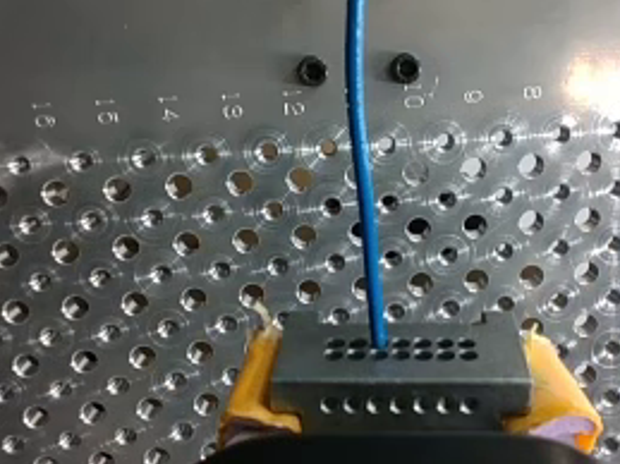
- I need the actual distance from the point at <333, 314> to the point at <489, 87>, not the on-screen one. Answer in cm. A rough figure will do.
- 10 cm
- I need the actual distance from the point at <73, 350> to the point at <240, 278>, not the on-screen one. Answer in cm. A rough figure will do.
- 6 cm
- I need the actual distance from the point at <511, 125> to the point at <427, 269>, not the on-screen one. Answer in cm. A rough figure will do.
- 6 cm
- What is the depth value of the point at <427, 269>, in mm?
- Maybe 252 mm.
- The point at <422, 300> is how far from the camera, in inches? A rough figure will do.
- 10 in, roughly.
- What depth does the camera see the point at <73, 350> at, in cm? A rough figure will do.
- The point at <73, 350> sits about 26 cm away.
